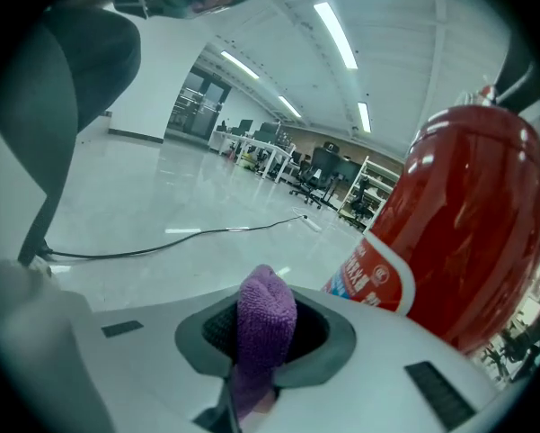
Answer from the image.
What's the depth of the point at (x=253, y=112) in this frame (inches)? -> The depth of the point at (x=253, y=112) is 191.1 inches.
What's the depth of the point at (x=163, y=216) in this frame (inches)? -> The depth of the point at (x=163, y=216) is 17.4 inches.
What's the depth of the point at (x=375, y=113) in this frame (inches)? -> The depth of the point at (x=375, y=113) is 92.9 inches.
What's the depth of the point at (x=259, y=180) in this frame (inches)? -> The depth of the point at (x=259, y=180) is 94.9 inches.
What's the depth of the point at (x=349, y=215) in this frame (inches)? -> The depth of the point at (x=349, y=215) is 131.8 inches.
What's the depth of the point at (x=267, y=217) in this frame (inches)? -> The depth of the point at (x=267, y=217) is 35.7 inches.
